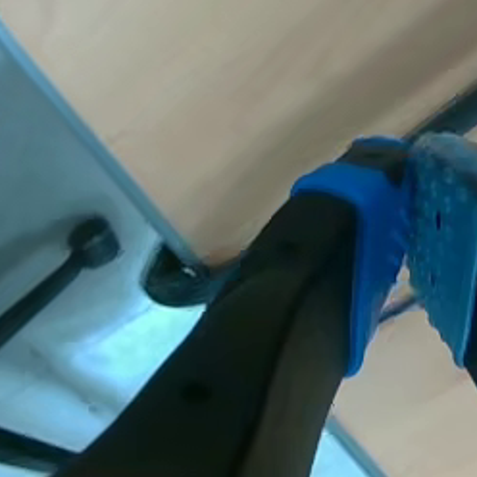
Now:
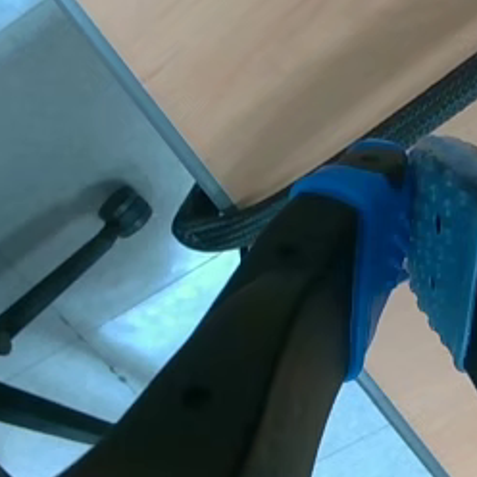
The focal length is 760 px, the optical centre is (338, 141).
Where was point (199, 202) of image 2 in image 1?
[165, 261]
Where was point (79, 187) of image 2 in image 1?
[45, 217]
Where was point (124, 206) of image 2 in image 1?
[92, 241]
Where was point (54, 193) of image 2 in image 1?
[22, 225]
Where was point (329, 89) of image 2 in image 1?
[291, 148]
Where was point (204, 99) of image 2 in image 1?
[169, 159]
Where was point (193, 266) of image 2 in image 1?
hidden
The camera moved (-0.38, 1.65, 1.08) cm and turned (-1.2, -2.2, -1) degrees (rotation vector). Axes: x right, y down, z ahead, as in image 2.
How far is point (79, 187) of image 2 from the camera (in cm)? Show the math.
Match in image 1: (45, 217)
Lens distortion: small
Corrected for the turn = (45, 217) rotated by (1.2, 2.2, 1) degrees = (77, 195)
Shift in y = 195 - 187 = 8 px, too small to triangulate
Estimated depth ≈ 111.7 cm
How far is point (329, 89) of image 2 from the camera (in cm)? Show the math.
Match in image 1: (291, 148)
Lens distortion: small
Corrected for the turn = (291, 148) rotated by (1.2, 2.2, 1) degrees = (320, 132)
Shift in y = 132 - 89 = 43 px
Pixels from centre = 132 - 141 = -9 px
Depth = (focal length · move down - pixels from centre · move ahead) / shift = (760 · 1.65 - (-9) · 1.08) / 43 = (1254 - (-9.72)) / 43 = 1263.72 / 43 = 29.4 cm
